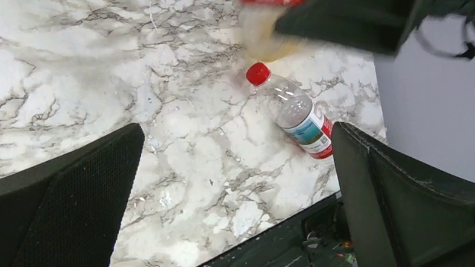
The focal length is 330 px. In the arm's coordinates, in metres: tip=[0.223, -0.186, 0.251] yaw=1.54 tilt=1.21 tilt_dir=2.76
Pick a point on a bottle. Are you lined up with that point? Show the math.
Bottle: at (300, 117)
Going straight down, the gripper lands at: (78, 143)
Gap right in the image ≈ 0.287 m
Gap up in the image ≈ 0.042 m
Image right, in the arm's axes = (cos(yaw), sin(yaw)) = (cos(1.54), sin(1.54)) = (0.031, 1.000)
Image up, in the arm's axes = (-sin(yaw), cos(yaw)) = (-1.000, 0.031)
Move = gap right × image right + gap up × image up = 0.287 × (0.031, 1.000) + 0.042 × (-1.000, 0.031) = (-0.033, 0.288) m
Target = tip + move = (0.223, -0.186) + (-0.033, 0.288) = (0.190, 0.102) m
Distance to move = √((-0.033)² + 0.288²) = 0.290 m
Lined up (within 0.02 m)? 0.290 ≥ 0.02, so no
